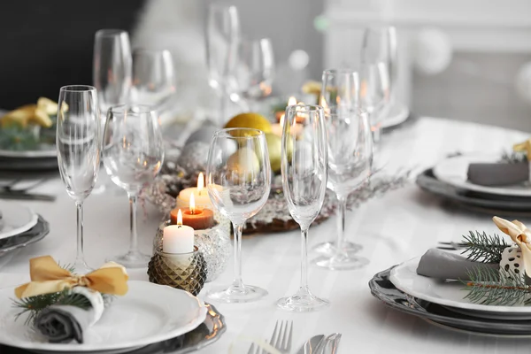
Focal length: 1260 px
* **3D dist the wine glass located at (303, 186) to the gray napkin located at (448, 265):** 0.19 m
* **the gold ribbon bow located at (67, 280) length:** 0.12 m
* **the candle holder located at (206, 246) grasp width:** 0.09 m
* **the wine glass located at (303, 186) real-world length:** 0.23 m
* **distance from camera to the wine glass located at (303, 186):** 1.40 m
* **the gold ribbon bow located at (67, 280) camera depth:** 1.31 m
